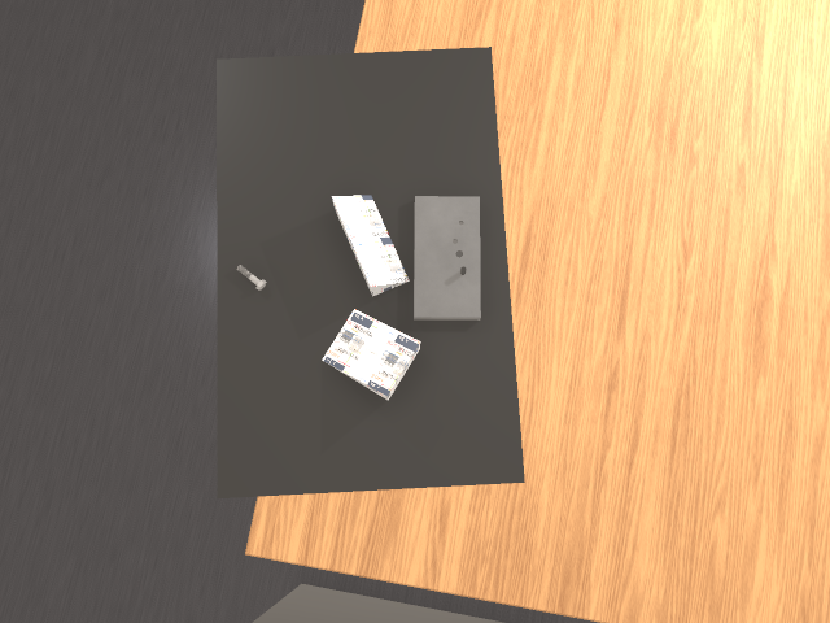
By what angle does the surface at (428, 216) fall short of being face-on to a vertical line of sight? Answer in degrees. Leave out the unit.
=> 0
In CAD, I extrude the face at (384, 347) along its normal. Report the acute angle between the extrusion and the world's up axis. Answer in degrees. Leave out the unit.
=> 26
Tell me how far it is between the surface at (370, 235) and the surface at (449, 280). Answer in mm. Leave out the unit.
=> 114
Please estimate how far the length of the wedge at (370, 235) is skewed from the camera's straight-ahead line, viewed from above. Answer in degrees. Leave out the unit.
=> 24
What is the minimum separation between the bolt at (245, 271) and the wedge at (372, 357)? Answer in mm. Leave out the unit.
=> 111
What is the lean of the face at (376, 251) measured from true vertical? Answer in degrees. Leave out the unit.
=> 45
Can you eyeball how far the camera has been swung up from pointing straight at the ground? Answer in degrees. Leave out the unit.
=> 12
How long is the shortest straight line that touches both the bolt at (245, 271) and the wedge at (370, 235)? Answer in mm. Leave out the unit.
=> 115
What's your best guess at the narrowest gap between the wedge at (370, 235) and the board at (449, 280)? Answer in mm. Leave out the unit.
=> 6
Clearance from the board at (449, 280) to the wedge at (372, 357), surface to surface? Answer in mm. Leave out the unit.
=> 27
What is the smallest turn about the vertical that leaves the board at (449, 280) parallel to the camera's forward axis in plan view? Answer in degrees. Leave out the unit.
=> 0
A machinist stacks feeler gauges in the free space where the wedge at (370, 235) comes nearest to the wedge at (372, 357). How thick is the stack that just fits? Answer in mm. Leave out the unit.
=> 25
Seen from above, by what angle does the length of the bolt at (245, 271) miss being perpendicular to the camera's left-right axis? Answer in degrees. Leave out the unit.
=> 52
